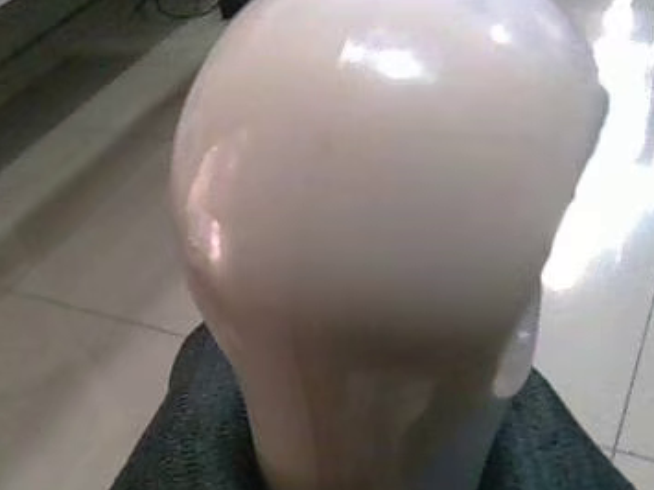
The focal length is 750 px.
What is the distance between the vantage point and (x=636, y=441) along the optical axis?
0.85m

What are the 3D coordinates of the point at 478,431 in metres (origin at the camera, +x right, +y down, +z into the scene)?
(0.012, 0.014, 0.058)

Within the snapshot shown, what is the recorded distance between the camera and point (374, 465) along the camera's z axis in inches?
2.30

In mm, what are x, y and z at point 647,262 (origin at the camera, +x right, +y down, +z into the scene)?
(434, 26, 1052)

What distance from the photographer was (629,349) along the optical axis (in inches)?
37.18

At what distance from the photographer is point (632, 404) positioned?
88.2cm

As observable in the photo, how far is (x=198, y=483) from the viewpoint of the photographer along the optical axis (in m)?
0.06

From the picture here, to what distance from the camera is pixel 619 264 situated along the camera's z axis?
1058 mm

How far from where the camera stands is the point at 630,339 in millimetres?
954

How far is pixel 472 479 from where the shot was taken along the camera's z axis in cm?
6.1

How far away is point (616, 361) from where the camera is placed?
0.93 meters
